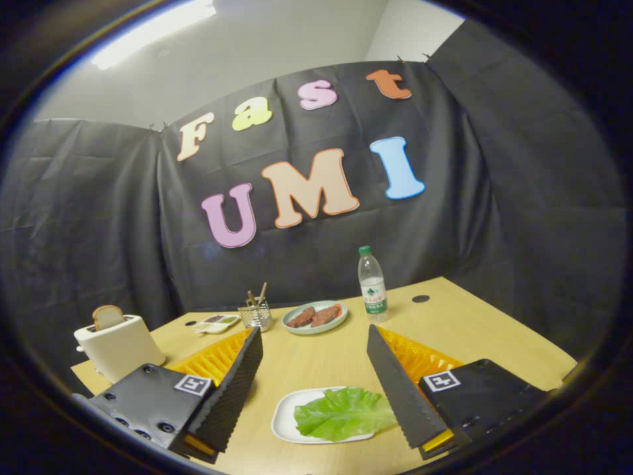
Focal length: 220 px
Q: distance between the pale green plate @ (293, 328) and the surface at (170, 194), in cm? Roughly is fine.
116 centimetres
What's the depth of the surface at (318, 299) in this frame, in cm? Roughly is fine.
96 centimetres
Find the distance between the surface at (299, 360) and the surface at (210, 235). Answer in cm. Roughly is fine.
88 centimetres
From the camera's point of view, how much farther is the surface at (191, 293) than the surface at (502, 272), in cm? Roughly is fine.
34 centimetres
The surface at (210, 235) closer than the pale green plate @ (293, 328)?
No
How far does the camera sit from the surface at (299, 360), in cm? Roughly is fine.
43 centimetres
